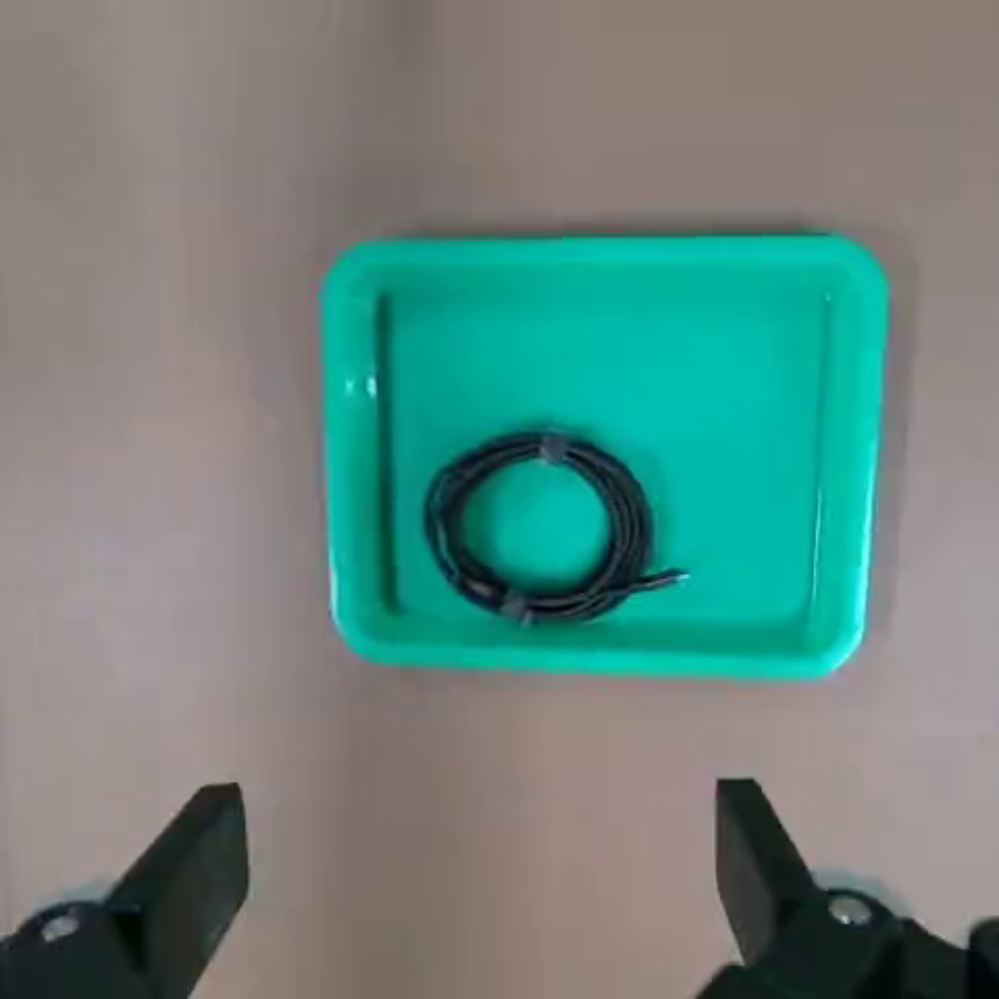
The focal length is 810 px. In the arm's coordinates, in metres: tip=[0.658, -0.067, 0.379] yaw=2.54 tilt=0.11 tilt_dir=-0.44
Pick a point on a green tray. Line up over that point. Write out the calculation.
Green tray: pixel (716, 359)
Spot straight below the gripper: (580, 510)
Offset right in the image ≈ 0.085 m
Offset up in the image ≈ 0.096 m
Image right, in the arm's axes = (cos(yaw), sin(yaw)) = (cos(2.54), sin(2.54)) = (-0.824, 0.566)
Image up, in the arm's axes = (-sin(yaw), cos(yaw)) = (-0.566, -0.824)
Move = offset right × image right + offset up × image up = 0.085 × (-0.824, 0.566) + 0.096 × (-0.566, -0.824) = (-0.124, -0.031) m
Target = tip + move = (0.658, -0.067) + (-0.124, -0.031) = (0.534, -0.098) m
Length of the move = √((-0.124)² + (-0.031)²) = 0.128 m
Already lined up (within 0.02 m)? 0.128 ≥ 0.02, so no
